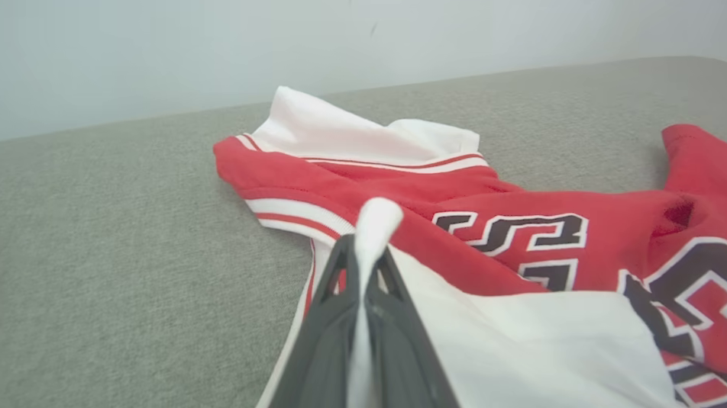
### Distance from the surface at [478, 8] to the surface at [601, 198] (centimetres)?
45.7 centimetres

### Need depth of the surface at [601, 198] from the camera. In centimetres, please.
18.1 centimetres

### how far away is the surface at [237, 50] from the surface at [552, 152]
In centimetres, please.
37.3 centimetres

